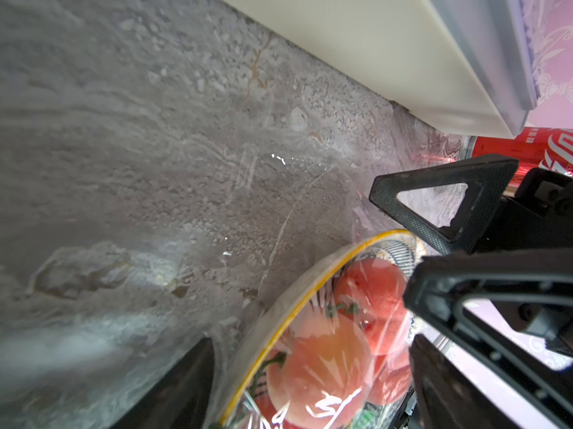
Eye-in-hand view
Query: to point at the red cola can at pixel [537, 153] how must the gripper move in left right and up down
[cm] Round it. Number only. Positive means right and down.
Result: [24, -2]
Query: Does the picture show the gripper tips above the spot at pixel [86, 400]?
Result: yes
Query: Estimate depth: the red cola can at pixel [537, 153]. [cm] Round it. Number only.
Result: 26
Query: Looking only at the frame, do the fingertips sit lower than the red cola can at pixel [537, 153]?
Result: yes
